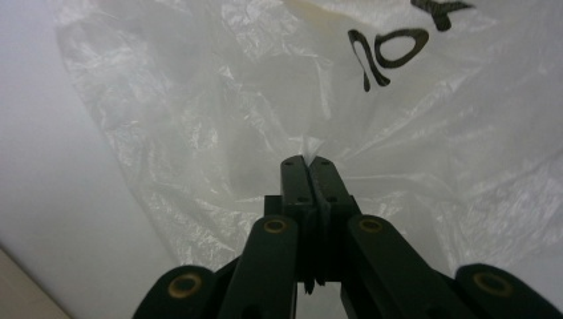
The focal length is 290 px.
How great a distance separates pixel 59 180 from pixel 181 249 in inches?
3.16

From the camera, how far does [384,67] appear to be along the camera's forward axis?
164 mm

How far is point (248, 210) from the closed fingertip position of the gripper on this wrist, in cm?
5.2

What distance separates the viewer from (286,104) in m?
0.164

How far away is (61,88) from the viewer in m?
0.163

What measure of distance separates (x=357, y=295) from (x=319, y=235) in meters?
0.018

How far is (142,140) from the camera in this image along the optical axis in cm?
15.9

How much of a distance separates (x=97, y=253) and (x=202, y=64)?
0.115m

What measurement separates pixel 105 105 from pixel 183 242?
90 millimetres

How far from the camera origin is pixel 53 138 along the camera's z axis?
15.8cm

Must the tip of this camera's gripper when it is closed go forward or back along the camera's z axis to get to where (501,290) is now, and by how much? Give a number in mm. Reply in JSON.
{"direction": "back", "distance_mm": 62}

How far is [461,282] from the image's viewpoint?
2.13 inches

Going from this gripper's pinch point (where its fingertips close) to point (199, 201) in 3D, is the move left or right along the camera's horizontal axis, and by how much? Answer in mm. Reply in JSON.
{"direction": "left", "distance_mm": 52}

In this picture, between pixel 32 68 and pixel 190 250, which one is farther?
pixel 32 68

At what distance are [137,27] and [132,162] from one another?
8.2 centimetres

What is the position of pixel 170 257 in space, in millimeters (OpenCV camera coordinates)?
(-53, 47, 139)

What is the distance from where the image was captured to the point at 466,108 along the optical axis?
160mm

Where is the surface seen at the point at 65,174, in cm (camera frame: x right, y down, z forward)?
(-11.6, 0.8, 15.3)

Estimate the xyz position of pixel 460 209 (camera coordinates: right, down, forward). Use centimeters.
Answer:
(9.0, 2.5, 14.4)

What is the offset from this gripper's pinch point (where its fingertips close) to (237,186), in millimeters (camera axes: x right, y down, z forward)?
(-34, 7, 45)

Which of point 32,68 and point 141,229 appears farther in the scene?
point 32,68

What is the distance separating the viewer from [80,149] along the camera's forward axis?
0.510 ft

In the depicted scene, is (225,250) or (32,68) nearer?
(225,250)

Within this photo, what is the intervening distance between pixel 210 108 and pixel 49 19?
113 millimetres

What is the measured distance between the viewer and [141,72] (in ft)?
0.548
